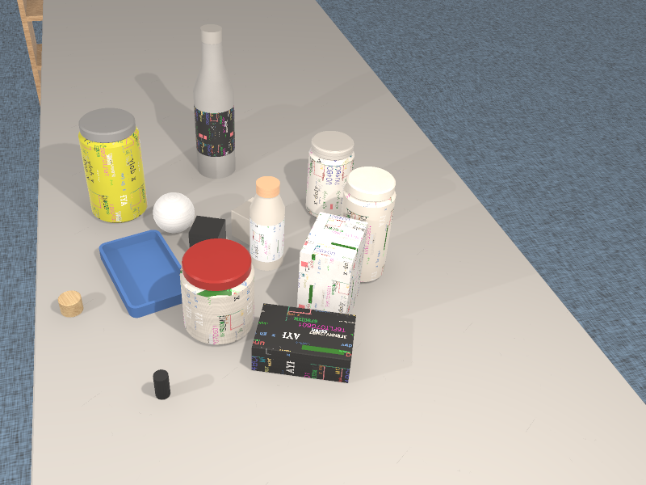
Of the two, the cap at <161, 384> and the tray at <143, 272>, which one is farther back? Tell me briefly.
The tray is the more distant one.
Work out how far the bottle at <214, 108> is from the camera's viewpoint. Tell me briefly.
About 98.7 centimetres.
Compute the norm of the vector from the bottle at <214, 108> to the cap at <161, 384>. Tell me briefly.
I get 44.2 centimetres.
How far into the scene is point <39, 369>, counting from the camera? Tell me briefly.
Depth: 74.8 centimetres.
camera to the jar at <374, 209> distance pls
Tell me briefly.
It's roughly 81.4 centimetres from the lens.
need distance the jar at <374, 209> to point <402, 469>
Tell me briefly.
I'd say 30.0 centimetres.
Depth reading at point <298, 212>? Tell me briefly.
Close to 100.9 centimetres.
